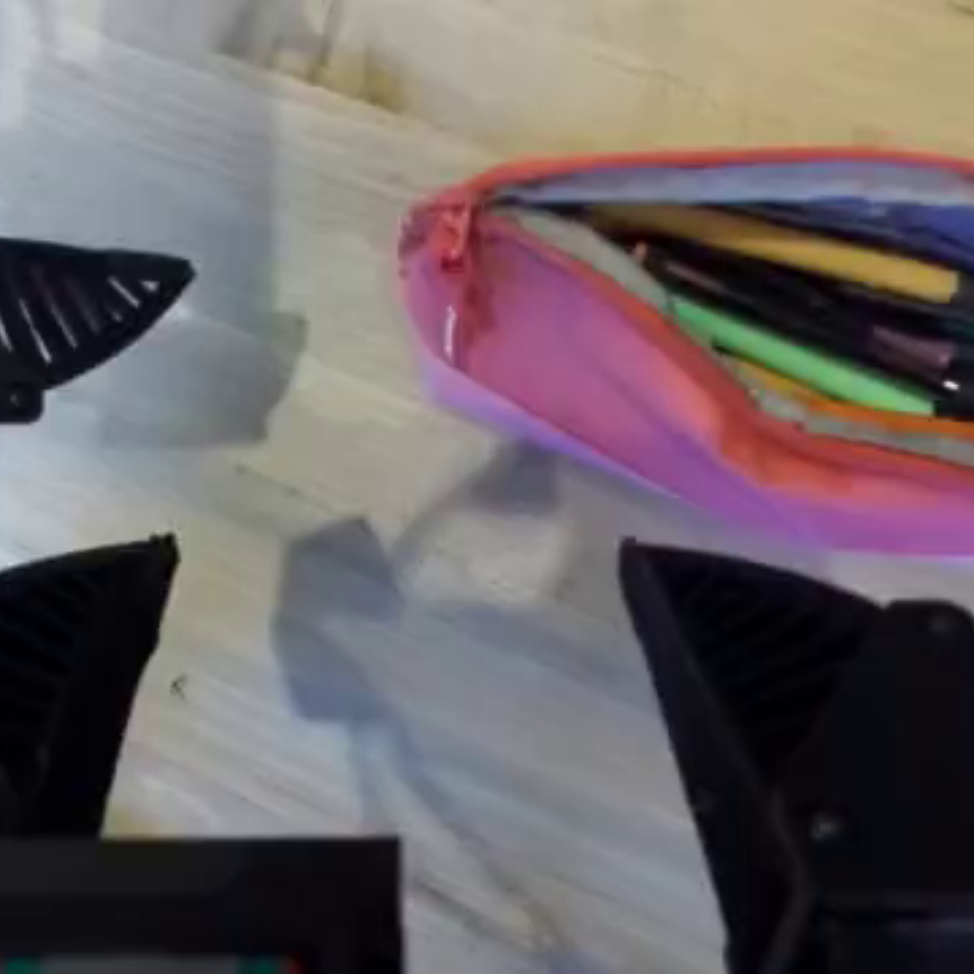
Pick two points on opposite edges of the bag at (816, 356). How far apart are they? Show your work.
Actual size ≈ 10.5 cm
Endpoints: (802, 543), (832, 149)
Apparent size = √((832 - 802)² + (543 - 149)²) = 395 px
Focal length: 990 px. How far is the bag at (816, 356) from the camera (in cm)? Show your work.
Depth = focal length × actual size / apparent size = 990 × 10.5 / 395 = 26.3 cm
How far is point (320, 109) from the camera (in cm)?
35.7
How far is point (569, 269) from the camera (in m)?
0.257
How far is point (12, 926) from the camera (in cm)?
9.6
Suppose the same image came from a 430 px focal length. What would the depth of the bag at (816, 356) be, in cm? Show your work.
Depth = focal length × actual size / apparent size = 430 × 10.5 / 395 = 11.4 cm
